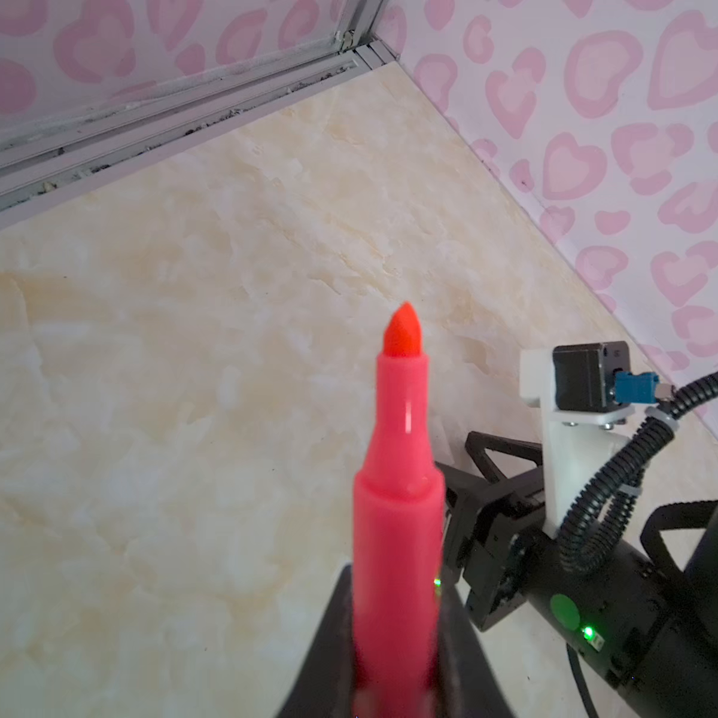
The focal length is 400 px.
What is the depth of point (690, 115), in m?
0.397
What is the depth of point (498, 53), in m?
0.448
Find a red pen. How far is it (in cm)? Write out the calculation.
Pixel: (401, 489)
Opposite edges: (354, 509), (443, 511)
Size in pixels = √((443 - 354)² + (511 - 509)²) = 89 px
Physical size ≈ 1.4 cm
Distance = focal length · physical size / size in pixels = 400 · 1.4 / 89 = 6.3 cm
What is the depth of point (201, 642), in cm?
20.1
